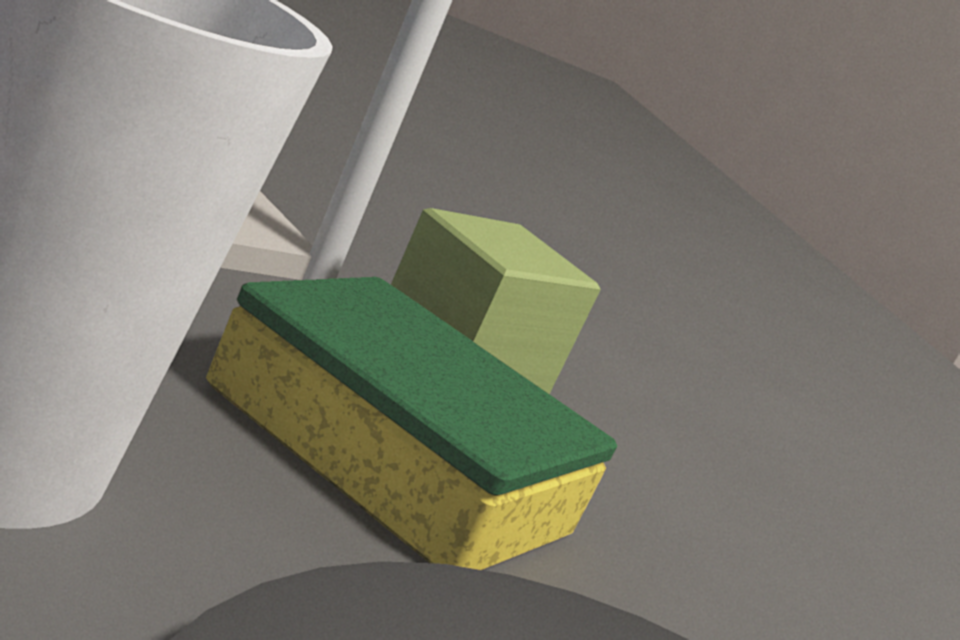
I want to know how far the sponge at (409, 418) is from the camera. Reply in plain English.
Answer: The z-distance from the camera to the sponge at (409, 418) is 11.9 inches.
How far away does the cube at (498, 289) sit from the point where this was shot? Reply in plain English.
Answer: Along the camera's viewing axis, the cube at (498, 289) is 15.2 inches out.
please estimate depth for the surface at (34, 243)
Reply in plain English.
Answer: Looking through the camera, the surface at (34, 243) is about 8.7 inches away.
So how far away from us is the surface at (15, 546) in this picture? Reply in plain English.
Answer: The surface at (15, 546) lies at roughly 9.7 inches from the camera.
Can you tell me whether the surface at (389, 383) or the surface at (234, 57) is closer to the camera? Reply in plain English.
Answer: The nearer to the camera, of the surface at (389, 383) and the surface at (234, 57), is the surface at (234, 57).
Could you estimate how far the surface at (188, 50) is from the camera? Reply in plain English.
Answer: The distance between the lens and the surface at (188, 50) is 8.2 inches.
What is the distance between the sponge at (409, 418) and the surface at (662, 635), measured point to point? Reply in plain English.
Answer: The 3D distance between the sponge at (409, 418) and the surface at (662, 635) comes to 2.9 inches.
